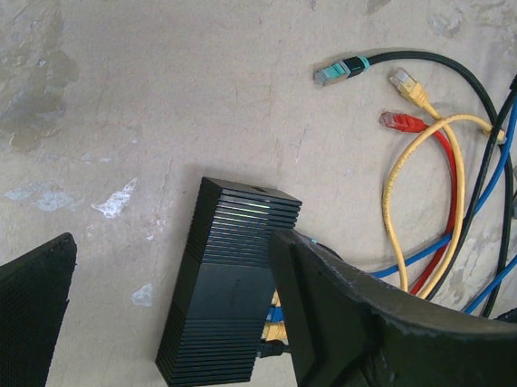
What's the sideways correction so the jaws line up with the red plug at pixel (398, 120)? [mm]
right by 174 mm
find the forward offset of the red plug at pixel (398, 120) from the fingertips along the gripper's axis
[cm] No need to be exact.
17 cm
